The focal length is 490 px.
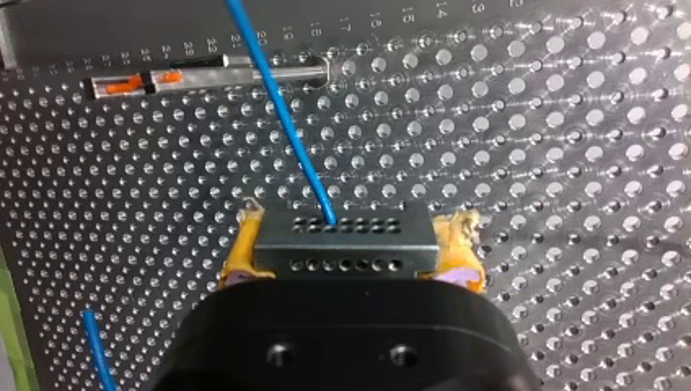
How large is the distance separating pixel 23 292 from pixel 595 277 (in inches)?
20.57

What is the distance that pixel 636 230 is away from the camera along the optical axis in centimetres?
27.5

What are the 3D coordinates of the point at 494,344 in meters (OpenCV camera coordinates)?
(0.023, 0.021, 0.077)

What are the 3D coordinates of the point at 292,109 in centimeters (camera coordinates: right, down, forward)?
(-3.8, -6.8, 33.4)

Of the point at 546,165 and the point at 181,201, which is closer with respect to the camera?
the point at 546,165

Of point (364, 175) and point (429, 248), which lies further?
point (364, 175)

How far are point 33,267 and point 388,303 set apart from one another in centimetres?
51.3

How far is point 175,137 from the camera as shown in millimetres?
380

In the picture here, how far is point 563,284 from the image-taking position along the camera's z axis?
0.297m

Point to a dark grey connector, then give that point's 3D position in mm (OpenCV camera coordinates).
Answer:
(347, 243), at (0, 8, 108)

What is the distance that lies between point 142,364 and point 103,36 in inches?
11.49

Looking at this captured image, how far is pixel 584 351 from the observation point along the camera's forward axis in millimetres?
302

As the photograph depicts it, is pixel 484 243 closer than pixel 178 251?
Yes

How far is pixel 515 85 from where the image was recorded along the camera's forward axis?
27.8cm

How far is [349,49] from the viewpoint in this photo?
0.309 meters

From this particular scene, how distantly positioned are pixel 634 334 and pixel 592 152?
111 mm

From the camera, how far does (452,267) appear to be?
0.363 feet

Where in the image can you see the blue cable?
(279, 106)

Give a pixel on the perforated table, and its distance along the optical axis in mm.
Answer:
(572,163), 278 mm

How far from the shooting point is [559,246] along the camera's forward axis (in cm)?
29.2
